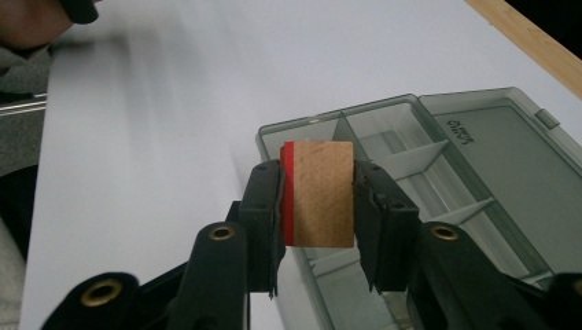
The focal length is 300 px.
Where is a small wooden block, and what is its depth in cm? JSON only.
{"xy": [316, 161], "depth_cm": 8.9}
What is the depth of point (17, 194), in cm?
30.4
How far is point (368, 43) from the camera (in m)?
0.337
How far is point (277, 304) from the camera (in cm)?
18.6
